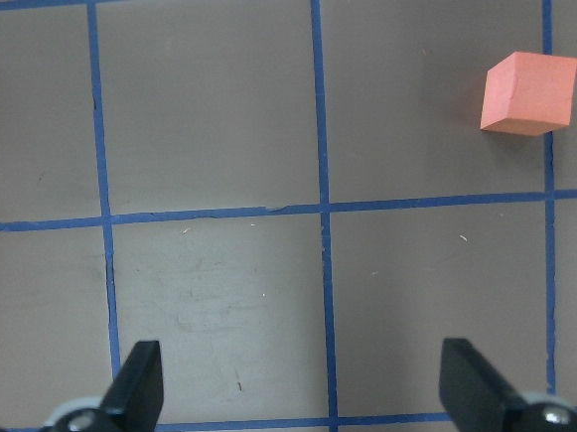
Input: What side-to-side motion aligns the claw with the orange block?
[A] 22.5 centimeters to the left [B] 22.5 centimeters to the right
Output: B
Input: In its own camera frame, must the tool tip rise or drop to point straight at the orange block?
[A] down [B] up
Output: B
Input: Robot self-check: advance 20 centimeters in gripper direction; still short of the orange block?
[A] No [B] Yes
Output: B
